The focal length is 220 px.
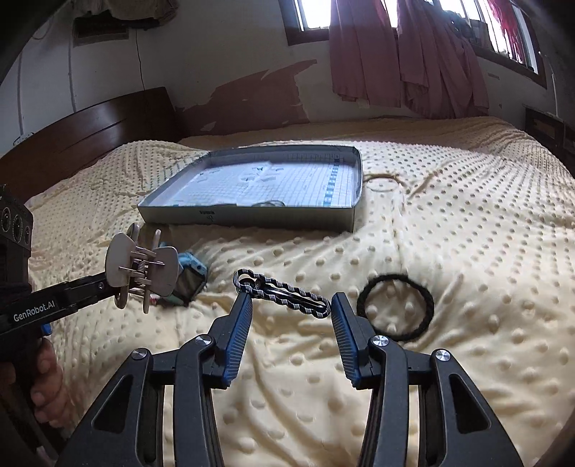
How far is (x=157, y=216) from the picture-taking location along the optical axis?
31.0cm

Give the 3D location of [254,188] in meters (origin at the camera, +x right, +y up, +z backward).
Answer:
(-0.056, 0.090, -0.354)

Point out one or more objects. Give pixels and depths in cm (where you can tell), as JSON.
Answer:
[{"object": "black elastic hair band", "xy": [395, 306]}, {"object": "clip", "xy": [141, 267], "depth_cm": 14.9}, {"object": "black-and-white twisted hair tie", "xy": [284, 292]}, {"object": "cream dotted blanket", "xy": [449, 251], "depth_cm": 16.6}]

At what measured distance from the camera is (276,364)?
124 millimetres

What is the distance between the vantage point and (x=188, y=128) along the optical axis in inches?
50.67

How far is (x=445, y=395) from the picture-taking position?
0.139ft

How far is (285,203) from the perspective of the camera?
0.991 ft

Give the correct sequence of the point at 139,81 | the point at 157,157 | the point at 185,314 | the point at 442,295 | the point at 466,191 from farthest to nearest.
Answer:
the point at 139,81 > the point at 157,157 > the point at 466,191 > the point at 185,314 > the point at 442,295

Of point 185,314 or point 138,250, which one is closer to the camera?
point 138,250

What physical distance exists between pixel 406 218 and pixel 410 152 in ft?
0.889

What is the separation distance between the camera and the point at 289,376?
0.373 feet

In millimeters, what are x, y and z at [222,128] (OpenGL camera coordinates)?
(-425, 741, -1250)

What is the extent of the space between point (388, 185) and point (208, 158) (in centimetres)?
40.5

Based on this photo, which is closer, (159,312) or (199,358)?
(199,358)

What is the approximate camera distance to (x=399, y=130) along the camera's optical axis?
2.692ft

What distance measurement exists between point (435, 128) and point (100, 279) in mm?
1162

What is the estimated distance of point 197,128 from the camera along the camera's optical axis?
1.280 meters

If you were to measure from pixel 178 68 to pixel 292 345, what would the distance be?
1655mm
